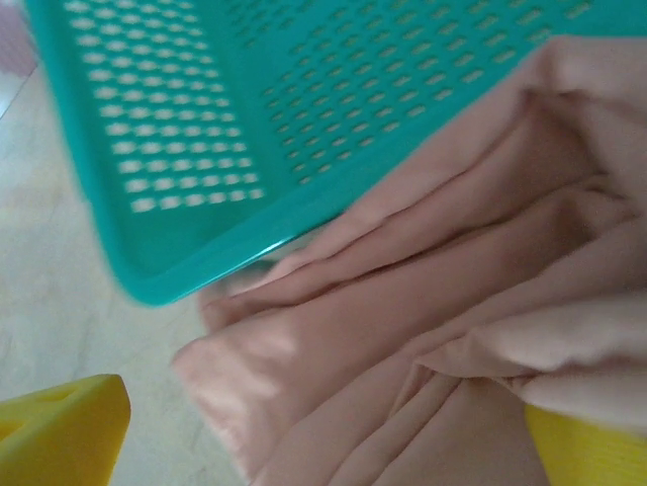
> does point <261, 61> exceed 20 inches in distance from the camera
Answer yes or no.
No
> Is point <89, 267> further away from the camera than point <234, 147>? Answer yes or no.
Yes
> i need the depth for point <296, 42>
About 9.3 inches
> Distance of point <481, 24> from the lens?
About 7.3 inches
